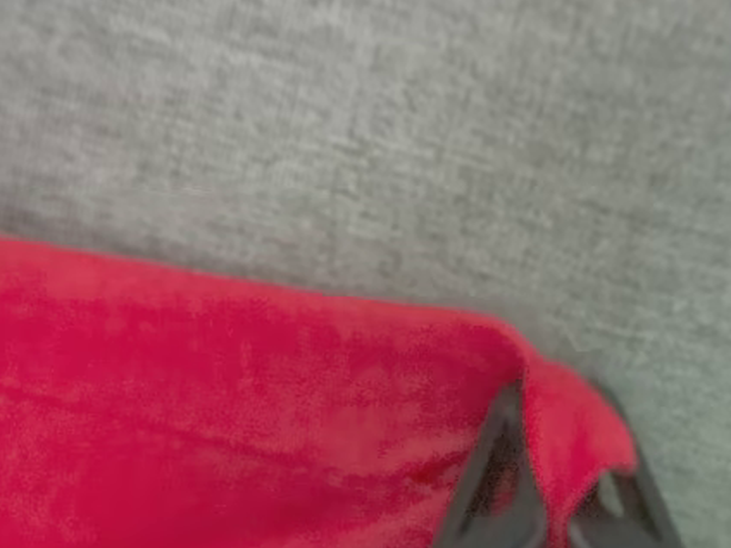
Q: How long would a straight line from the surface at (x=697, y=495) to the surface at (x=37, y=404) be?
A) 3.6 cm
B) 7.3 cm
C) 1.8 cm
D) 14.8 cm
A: B
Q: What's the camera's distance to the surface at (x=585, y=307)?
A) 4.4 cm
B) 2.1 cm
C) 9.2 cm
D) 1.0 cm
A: C
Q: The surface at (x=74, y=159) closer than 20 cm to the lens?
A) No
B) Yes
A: B
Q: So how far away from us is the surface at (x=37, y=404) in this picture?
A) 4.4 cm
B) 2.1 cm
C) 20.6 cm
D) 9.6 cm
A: D
